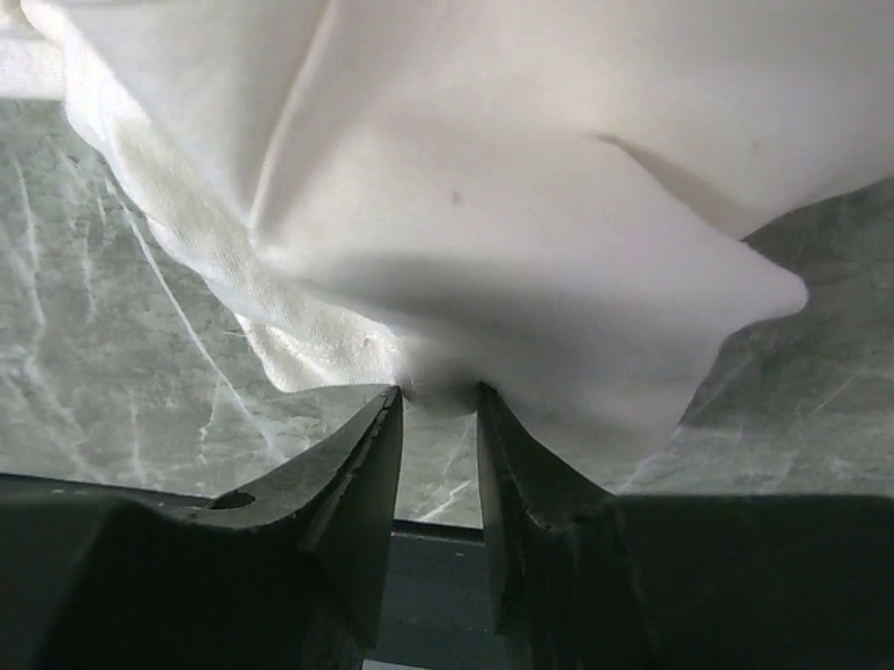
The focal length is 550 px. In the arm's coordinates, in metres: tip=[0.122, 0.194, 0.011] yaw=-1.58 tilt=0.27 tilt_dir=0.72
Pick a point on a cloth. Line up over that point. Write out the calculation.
Cloth: at (436, 198)
Where the gripper would land: (438, 400)
Error right in the picture: about 0.010 m
Error up in the picture: about 0.076 m
Picture right, in the arm's axes = (cos(yaw), sin(yaw)) = (cos(-1.58), sin(-1.58)) = (-0.009, -1.000)
Picture up, in the arm's axes = (-sin(yaw), cos(yaw)) = (1.000, -0.009)
Move = error right * picture right + error up * picture up = 0.010 * (-0.009, -1.000) + 0.076 * (1.000, -0.009) = (0.076, -0.011) m
New position = tip + move = (0.122, 0.194) + (0.076, -0.011) = (0.198, 0.183) m
Length of the move = sqrt(0.076^2 + (-0.011)^2) = 0.077 m
Lined up before moving (within 0.02 m)? 0.077 >= 0.02, so no
